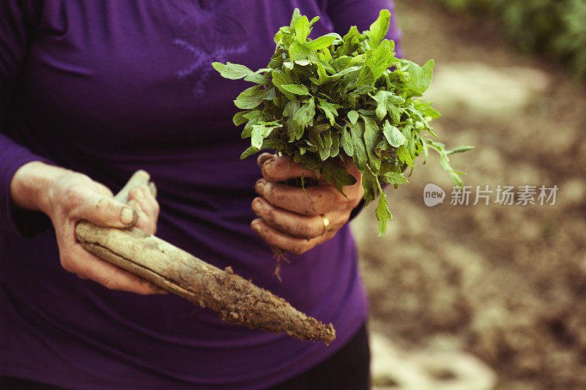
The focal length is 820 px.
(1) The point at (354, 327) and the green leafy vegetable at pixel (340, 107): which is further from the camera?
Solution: The point at (354, 327).
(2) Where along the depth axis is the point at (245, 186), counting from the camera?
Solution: 89.8cm.
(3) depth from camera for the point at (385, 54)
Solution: 74.1cm.
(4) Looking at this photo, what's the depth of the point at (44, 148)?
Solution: 90.0cm.
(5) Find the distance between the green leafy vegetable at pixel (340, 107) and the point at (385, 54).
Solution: 6.5cm.
